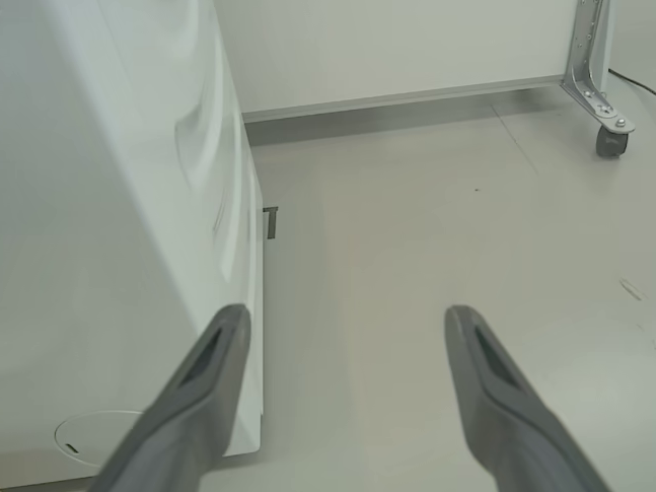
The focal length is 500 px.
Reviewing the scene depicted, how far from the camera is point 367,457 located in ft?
1.526

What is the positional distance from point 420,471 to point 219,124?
383mm

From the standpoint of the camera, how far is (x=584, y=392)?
19.72 inches

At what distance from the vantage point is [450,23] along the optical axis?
797 mm

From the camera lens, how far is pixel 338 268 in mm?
669

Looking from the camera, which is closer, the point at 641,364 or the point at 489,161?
the point at 641,364

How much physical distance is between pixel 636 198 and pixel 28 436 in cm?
79.9

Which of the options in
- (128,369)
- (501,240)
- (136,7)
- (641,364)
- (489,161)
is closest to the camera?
(136,7)

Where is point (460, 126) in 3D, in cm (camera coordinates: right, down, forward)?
(24.0, -21.7, 92.0)

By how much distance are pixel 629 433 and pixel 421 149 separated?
1.802ft

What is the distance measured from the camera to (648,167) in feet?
2.566

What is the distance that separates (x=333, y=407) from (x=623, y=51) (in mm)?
1036

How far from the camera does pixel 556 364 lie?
0.529 meters

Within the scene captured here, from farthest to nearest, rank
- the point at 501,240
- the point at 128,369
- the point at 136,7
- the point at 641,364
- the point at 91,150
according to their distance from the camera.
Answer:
the point at 501,240, the point at 641,364, the point at 128,369, the point at 136,7, the point at 91,150

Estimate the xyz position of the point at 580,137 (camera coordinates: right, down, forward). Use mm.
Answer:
(431, -185, 861)

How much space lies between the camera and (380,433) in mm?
482

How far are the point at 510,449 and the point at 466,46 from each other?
85.5 cm

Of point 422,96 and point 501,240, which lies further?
point 422,96

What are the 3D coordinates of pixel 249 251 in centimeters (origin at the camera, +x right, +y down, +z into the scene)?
(-9.2, 0.6, 58.9)

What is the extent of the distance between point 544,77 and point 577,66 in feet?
0.176

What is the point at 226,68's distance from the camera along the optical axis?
60.4 cm

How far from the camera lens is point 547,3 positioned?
2.583 ft

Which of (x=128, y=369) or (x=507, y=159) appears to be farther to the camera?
(x=507, y=159)
